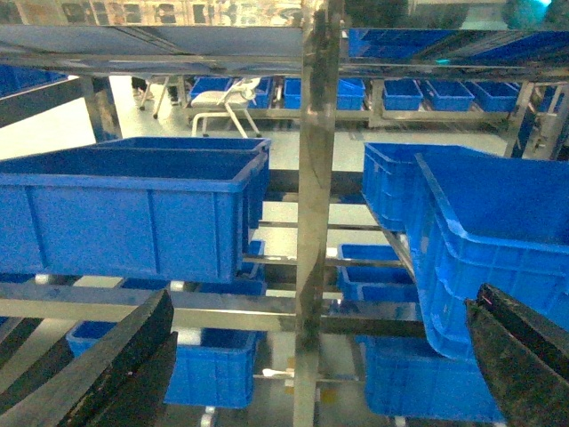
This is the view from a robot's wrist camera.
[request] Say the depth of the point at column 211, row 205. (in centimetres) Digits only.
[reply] 52.8
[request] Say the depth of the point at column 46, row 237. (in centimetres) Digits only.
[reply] 56.6
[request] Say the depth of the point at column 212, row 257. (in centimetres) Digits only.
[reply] 55.9
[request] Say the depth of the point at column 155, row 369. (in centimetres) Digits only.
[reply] 8.6
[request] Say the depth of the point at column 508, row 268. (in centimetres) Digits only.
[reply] 37.7
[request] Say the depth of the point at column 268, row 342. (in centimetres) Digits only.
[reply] 134.8
